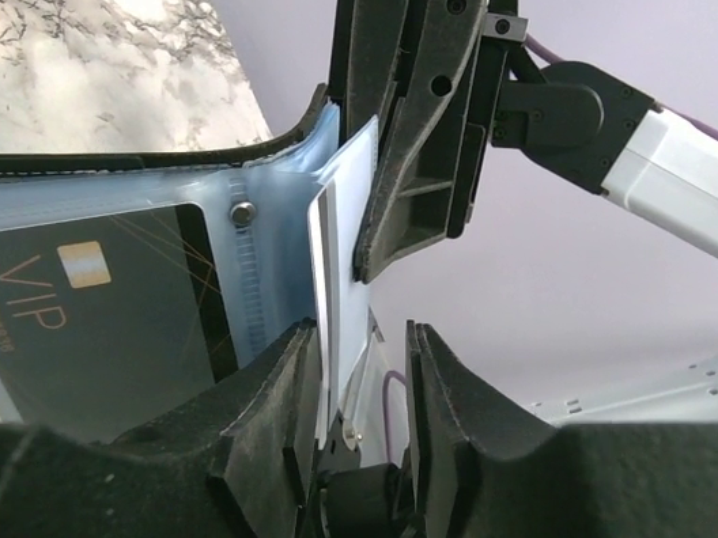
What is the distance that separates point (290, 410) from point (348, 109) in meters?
0.127

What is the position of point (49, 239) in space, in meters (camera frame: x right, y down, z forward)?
(-0.070, -0.007, 0.124)

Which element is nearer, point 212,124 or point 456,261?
point 212,124

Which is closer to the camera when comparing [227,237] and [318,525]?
[227,237]

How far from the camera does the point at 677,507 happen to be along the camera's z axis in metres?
0.029

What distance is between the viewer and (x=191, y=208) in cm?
12.7

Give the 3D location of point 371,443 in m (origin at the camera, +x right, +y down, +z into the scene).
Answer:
(0.015, 0.189, 0.578)

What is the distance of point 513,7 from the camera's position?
27.6 cm

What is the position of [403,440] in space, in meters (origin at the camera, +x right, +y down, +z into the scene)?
(0.057, 0.220, 0.680)

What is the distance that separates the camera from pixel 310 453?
125mm

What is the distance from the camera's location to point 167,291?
0.457 feet

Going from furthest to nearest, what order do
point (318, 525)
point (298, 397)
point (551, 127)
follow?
point (318, 525)
point (551, 127)
point (298, 397)

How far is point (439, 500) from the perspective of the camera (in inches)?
2.58

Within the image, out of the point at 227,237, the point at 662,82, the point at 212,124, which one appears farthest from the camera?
the point at 662,82

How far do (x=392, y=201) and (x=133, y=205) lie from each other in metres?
0.081

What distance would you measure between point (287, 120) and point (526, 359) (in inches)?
16.71

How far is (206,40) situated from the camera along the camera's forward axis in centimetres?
48.1

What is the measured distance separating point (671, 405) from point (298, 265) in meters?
0.302

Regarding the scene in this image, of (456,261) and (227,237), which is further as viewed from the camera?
(456,261)

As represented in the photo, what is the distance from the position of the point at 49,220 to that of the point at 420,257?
21.57 inches

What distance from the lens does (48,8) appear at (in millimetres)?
300

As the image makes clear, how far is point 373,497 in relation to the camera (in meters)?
0.392

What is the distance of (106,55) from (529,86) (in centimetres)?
25.7
